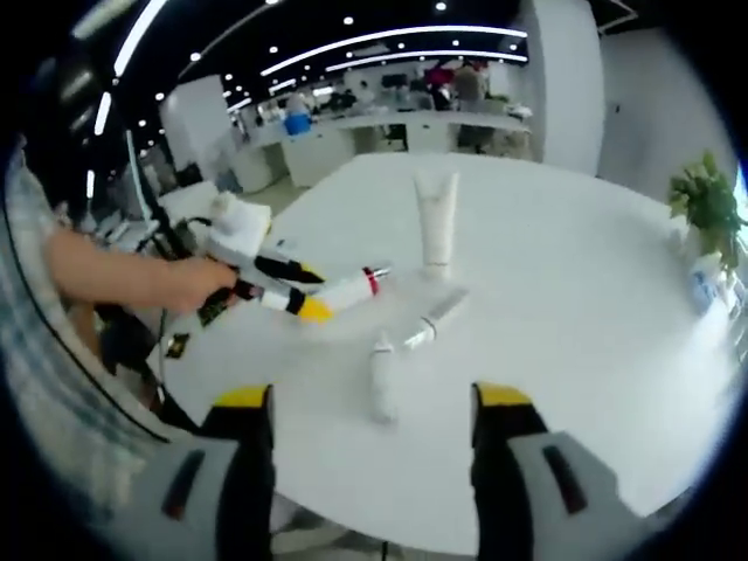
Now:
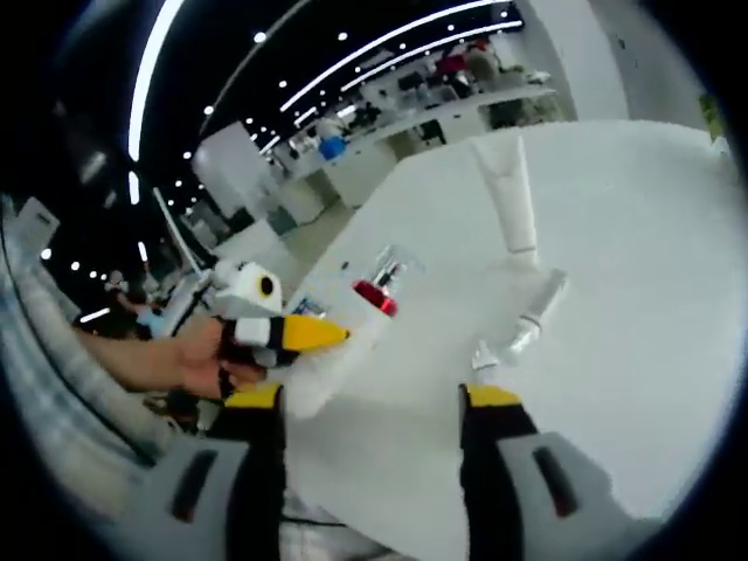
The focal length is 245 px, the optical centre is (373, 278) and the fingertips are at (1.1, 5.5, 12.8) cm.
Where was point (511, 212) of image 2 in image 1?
[432, 231]
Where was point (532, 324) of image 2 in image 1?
[429, 326]
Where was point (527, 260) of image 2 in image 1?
[438, 273]
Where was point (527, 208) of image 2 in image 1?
[447, 232]
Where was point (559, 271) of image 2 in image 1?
[462, 289]
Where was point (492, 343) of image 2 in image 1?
[392, 335]
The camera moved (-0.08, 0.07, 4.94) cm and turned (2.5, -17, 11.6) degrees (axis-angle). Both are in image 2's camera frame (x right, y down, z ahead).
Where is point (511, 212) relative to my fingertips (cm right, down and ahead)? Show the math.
Same point in image 1: (432, 231)
Lens distortion: too large to triangulate
Estimated depth ≈ 24.1 cm
Right of the camera ≈ 15.8 cm
Down from the camera ≈ -7.6 cm
From the fingertips = (right, down, depth) − fingertips = (15.8, -7.6, 24.1) − (1.1, 5.5, 12.8) = (14.7, -13.1, 11.3) cm
Would the fingertips close on that exact spot? no
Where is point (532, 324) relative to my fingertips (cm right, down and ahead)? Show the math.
Same point in image 1: (429, 326)
Lens distortion: too large to triangulate
Estimated depth ≈ 20.2 cm
Right of the camera ≈ 15.7 cm
Down from the camera ≈ 4.6 cm
From the fingertips = (right, down, depth) − fingertips = (15.7, 4.6, 20.2) − (1.1, 5.5, 12.8) = (14.6, -0.9, 7.4) cm
Would the fingertips close on that exact spot? no
